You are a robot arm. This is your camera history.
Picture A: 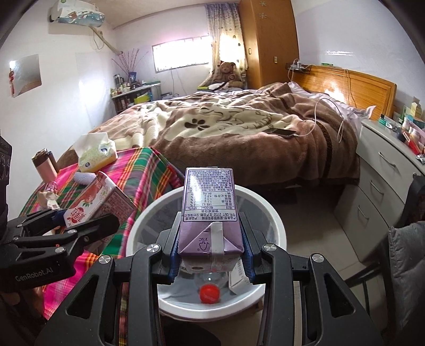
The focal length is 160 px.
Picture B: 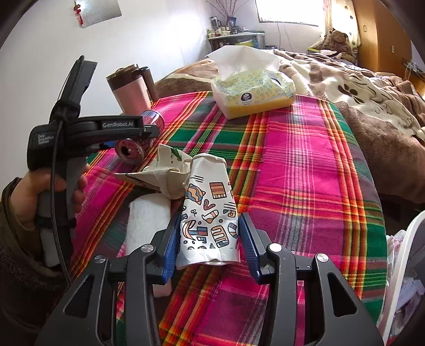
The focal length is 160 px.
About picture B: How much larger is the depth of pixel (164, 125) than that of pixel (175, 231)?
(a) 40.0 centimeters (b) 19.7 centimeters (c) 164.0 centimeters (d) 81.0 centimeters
b
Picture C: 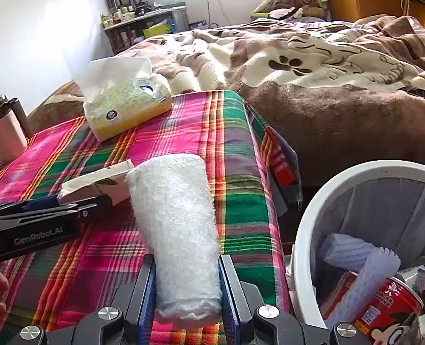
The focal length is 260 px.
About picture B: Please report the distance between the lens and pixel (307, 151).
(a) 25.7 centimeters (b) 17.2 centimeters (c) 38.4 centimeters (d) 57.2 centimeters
b
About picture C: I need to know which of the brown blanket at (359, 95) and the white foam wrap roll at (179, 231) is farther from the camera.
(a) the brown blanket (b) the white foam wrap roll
a
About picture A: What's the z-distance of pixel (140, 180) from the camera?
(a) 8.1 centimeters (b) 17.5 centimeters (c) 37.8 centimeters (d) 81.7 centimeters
c
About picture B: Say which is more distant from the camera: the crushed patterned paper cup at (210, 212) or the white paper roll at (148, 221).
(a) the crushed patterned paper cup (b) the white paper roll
b
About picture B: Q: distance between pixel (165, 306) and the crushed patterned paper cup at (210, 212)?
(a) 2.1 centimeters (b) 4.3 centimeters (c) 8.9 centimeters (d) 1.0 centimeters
c
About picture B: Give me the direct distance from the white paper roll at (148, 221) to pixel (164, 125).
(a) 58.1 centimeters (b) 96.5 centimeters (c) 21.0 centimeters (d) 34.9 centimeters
c
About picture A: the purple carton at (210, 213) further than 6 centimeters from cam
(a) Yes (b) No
a
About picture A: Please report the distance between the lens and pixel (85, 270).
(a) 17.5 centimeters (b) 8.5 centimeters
a
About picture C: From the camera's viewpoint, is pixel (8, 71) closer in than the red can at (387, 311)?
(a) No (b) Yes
a
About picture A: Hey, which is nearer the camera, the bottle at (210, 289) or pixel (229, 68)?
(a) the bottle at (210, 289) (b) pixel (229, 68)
a
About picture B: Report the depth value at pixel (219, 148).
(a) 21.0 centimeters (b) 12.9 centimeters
a
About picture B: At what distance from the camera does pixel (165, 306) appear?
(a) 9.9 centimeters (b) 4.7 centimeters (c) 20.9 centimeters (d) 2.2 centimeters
a
